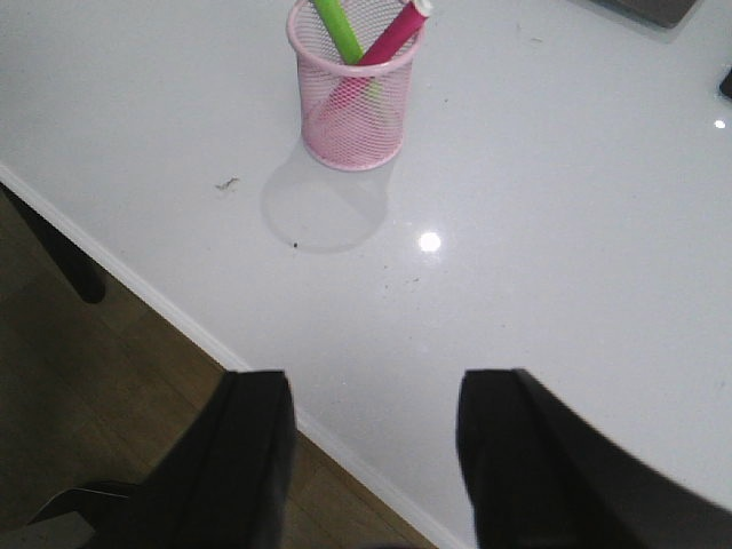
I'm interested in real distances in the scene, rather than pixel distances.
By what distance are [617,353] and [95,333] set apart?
1.057m

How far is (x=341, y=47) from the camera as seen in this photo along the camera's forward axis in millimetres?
387

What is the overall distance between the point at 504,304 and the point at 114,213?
0.923 ft

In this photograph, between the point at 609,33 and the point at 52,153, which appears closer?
the point at 52,153

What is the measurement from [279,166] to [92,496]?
0.794 meters

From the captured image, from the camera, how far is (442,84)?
0.482 m

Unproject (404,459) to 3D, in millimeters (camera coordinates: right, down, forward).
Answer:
(24, 114, 326)

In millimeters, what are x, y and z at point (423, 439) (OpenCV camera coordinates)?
(36, 105, 332)

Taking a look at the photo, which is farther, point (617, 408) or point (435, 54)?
point (435, 54)

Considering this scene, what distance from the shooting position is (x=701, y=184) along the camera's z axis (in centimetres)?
43.5

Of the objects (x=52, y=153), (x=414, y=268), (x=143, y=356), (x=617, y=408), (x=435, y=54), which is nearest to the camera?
(x=617, y=408)

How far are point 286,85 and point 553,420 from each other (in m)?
0.432

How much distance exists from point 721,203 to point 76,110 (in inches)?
19.87

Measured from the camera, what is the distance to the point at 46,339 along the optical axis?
1.138 m

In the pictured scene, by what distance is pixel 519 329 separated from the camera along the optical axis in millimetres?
369

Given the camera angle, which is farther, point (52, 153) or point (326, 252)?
point (52, 153)

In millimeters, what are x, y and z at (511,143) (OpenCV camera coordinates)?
(119, -94, 451)

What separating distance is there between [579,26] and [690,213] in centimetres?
21.3

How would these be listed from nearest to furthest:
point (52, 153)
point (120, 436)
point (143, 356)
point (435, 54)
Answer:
point (52, 153)
point (435, 54)
point (120, 436)
point (143, 356)

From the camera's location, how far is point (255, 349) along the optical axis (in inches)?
14.06

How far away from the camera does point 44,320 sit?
1.158 m

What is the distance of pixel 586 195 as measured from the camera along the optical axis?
1.401 feet

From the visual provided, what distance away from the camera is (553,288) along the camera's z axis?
15.16 inches
